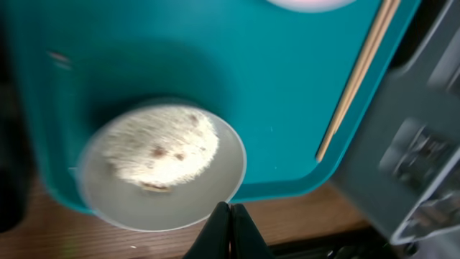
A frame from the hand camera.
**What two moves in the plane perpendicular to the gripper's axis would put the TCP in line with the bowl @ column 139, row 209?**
Left 79 millimeters and down 80 millimeters.

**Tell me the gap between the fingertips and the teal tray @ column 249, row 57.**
141 millimeters.

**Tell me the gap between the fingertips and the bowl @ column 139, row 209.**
139 millimeters.

